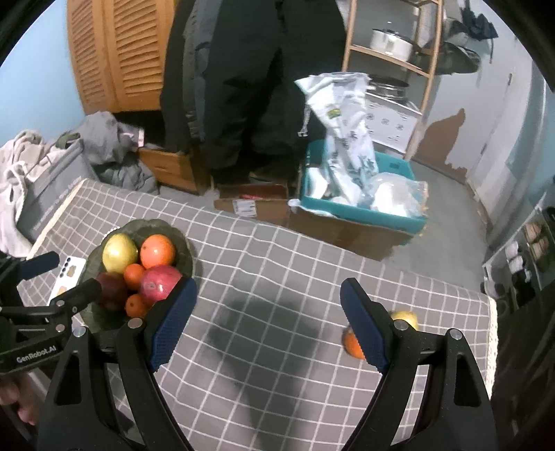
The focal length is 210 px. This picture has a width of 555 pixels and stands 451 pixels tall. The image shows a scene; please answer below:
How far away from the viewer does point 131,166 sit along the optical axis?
811 mm

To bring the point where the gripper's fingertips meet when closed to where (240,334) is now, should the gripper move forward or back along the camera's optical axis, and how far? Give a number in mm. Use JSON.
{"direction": "forward", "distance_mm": 141}

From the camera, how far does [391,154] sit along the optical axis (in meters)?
0.638

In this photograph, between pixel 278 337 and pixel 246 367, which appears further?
pixel 278 337

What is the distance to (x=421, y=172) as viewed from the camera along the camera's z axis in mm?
1243

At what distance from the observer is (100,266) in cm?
30.8

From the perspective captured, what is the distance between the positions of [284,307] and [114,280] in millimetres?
279

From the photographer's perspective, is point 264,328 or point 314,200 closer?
point 264,328

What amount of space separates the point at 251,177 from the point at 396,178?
1.921 ft

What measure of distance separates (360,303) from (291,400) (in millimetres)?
251

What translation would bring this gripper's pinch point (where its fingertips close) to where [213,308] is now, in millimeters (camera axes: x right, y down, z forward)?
(-82, 86, 160)

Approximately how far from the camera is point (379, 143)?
2.055 feet

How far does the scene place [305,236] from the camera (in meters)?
0.372

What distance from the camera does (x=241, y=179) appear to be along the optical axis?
0.869m

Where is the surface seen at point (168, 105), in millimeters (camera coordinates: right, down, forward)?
(-310, -367, 532)

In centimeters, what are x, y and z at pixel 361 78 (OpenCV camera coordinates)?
(24.4, -38.3, 42.5)

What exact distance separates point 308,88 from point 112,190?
52.8cm

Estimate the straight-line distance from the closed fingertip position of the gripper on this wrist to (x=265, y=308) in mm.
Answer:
193

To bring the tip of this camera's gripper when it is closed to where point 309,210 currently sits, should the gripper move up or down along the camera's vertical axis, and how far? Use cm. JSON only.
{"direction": "up", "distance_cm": 7.1}

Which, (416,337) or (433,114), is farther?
(433,114)

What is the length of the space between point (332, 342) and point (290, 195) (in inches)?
22.81

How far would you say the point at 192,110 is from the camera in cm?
52.1

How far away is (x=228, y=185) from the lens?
2.730 feet

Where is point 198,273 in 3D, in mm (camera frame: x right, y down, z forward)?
(-117, 82, 340)

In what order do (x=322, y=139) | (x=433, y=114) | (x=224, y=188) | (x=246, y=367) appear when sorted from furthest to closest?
(x=433, y=114)
(x=224, y=188)
(x=322, y=139)
(x=246, y=367)

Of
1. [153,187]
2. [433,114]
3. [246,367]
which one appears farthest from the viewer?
[433,114]

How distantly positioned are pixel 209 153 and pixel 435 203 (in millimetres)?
1310
